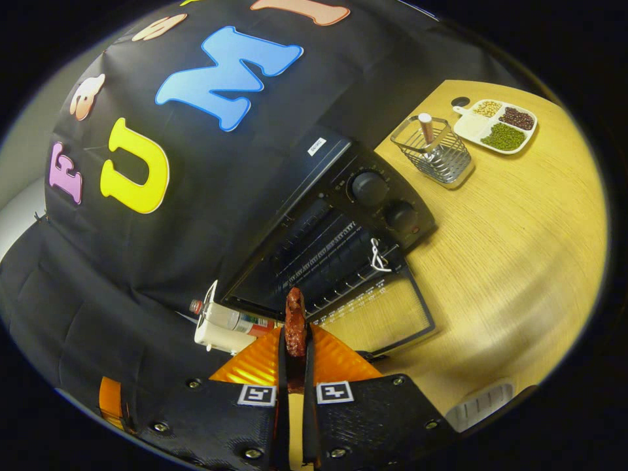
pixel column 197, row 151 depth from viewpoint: 452 mm.
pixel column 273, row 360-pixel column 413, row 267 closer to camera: Pixel column 273, row 360.
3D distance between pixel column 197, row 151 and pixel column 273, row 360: 565 mm.
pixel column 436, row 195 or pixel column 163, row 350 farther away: Pixel column 163, row 350.
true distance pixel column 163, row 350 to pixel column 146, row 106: 1329 mm.
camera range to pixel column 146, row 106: 327 mm.
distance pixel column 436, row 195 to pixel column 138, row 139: 740 mm.
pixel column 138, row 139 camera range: 382 mm.
